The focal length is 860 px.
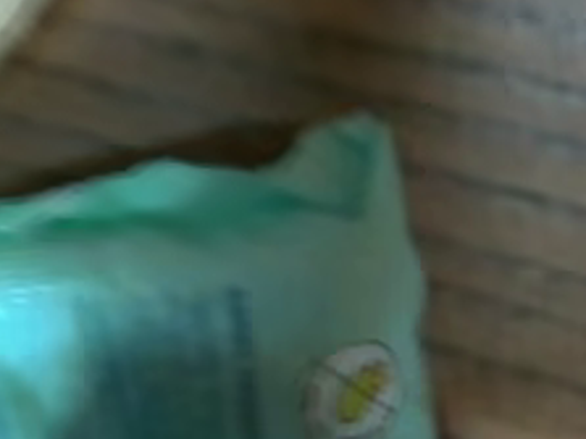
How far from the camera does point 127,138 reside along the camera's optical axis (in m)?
0.112

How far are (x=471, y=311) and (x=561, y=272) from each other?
1.2 cm

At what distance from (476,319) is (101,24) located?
62 millimetres

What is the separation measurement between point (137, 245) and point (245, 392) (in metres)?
0.019

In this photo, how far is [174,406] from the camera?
8.7 centimetres

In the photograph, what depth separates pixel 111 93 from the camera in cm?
11.1

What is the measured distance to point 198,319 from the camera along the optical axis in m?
0.087

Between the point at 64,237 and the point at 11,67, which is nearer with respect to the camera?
the point at 64,237

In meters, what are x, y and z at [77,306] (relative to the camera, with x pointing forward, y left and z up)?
(0.086, 0.022, -0.009)

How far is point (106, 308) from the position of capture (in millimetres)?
86

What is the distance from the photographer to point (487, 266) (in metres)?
0.111

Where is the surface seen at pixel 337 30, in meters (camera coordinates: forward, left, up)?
(0.107, -0.005, 0.023)

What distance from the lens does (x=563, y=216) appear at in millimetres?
109

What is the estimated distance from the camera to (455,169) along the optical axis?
0.358 ft

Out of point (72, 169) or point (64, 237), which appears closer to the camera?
point (64, 237)

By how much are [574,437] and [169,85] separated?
0.070 meters

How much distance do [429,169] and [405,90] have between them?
1.0 centimetres

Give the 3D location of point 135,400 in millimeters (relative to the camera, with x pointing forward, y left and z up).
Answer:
(87, 16, -19)

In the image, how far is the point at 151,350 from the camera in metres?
0.086
